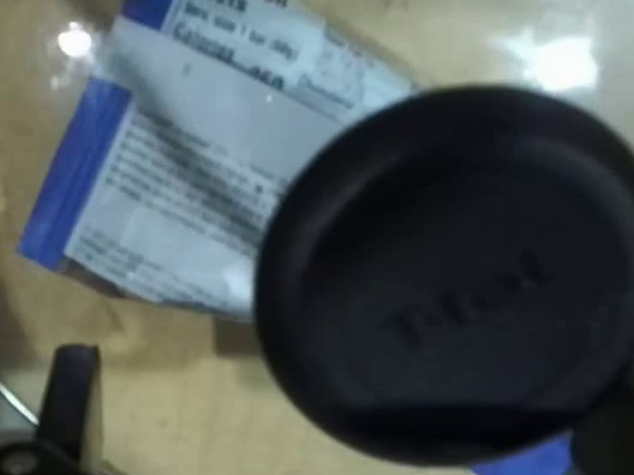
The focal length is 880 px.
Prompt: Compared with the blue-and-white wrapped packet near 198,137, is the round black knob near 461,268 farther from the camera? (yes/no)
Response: no

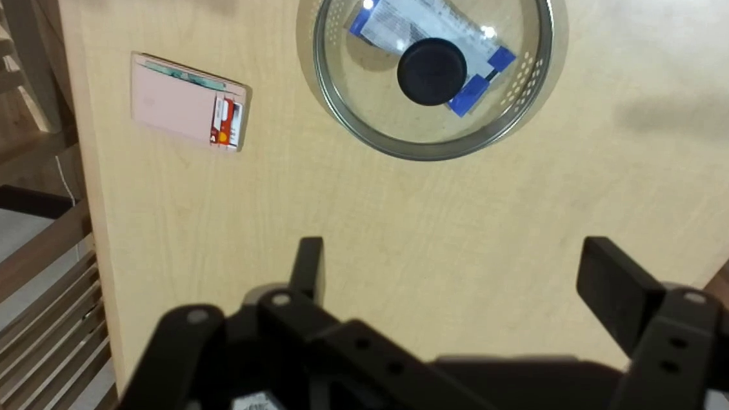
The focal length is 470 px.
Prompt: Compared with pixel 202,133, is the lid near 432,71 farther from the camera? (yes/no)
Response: no

